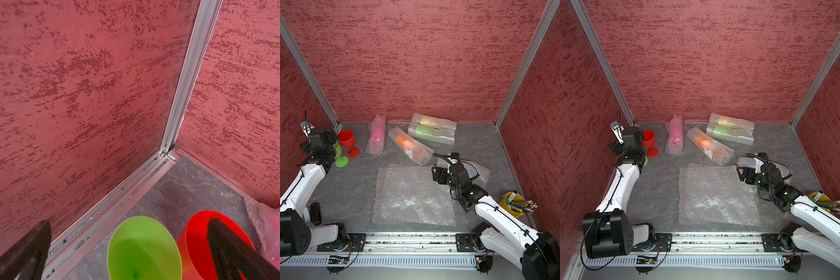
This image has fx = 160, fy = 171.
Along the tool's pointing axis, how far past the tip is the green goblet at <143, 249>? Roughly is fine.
It's 80 mm.
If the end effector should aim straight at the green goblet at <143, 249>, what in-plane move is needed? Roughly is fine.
Move the gripper 22 mm right and 162 mm down.
